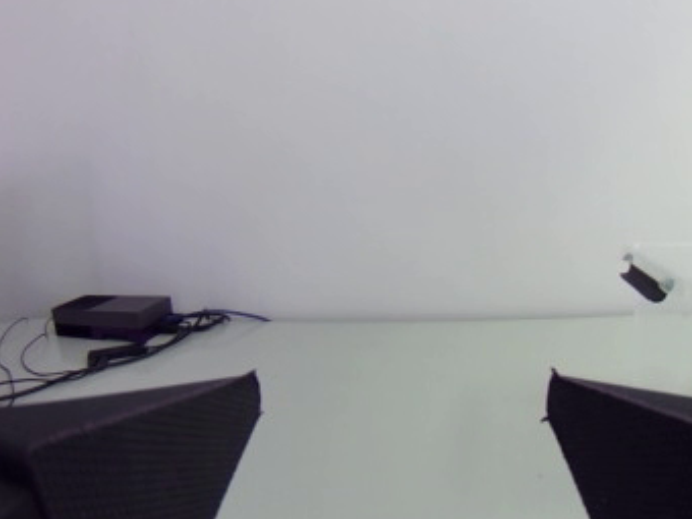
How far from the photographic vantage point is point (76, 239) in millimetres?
928

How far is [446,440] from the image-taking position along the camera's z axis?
41.7cm

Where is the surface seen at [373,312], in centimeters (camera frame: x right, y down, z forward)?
(4.8, 9.5, 82.0)

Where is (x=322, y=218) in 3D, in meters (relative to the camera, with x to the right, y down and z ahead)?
(-0.042, -0.071, 0.808)

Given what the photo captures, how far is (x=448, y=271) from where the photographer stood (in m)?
0.780

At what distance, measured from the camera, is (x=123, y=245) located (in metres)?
0.904

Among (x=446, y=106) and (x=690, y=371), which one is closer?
(x=690, y=371)

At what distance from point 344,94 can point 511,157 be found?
0.304 m

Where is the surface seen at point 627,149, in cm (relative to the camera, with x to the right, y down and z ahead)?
(48.3, -19.6, 67.7)

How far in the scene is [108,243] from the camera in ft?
2.986

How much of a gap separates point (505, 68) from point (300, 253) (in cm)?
48.4

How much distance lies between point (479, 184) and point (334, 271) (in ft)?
0.966

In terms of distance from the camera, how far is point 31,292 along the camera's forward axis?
99.2 centimetres

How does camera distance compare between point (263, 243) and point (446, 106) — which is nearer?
point (446, 106)

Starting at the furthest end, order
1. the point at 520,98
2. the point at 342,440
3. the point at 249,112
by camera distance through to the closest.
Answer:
the point at 249,112 > the point at 520,98 > the point at 342,440

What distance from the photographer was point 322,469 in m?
0.388

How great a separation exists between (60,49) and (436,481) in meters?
1.140

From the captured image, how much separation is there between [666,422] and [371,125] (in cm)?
75.2

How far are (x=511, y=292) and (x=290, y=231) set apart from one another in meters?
0.407

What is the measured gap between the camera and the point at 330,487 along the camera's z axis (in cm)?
35.9

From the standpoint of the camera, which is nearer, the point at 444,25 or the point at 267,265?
the point at 444,25

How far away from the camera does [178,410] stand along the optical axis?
0.071 meters

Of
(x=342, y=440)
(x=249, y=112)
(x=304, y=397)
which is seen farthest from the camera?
(x=249, y=112)
